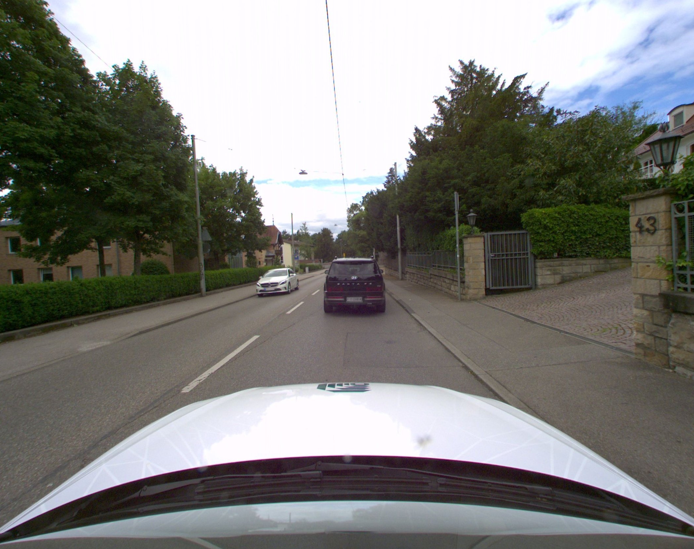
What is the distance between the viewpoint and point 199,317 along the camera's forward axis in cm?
1050

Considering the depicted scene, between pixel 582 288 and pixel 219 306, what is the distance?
1263cm

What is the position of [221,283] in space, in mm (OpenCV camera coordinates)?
(-8585, 568, 21565)

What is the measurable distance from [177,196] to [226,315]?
813 centimetres

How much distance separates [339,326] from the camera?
769 centimetres

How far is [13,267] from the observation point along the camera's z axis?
2880cm

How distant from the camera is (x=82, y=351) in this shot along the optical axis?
21.9 ft

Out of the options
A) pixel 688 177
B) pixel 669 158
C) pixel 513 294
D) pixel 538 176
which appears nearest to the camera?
pixel 688 177

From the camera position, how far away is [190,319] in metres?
10.4

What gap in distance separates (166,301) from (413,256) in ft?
45.6

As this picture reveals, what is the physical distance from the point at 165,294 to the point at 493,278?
1437 centimetres

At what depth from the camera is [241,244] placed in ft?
92.6

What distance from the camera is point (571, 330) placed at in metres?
6.01

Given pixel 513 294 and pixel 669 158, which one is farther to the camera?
pixel 513 294

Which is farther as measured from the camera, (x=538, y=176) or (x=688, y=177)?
(x=538, y=176)

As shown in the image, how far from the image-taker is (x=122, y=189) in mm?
12669

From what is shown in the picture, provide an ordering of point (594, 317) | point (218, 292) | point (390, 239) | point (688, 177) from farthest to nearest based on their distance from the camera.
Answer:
point (390, 239), point (218, 292), point (594, 317), point (688, 177)

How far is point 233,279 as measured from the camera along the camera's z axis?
77.4ft

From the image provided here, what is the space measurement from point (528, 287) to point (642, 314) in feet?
24.7

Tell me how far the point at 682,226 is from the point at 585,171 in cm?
854

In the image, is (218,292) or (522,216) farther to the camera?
(218,292)

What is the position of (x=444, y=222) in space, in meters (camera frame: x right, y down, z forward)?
(3.90, -2.05, 12.80)

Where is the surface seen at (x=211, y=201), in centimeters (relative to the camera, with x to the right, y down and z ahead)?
(-1170, -625, 2700)
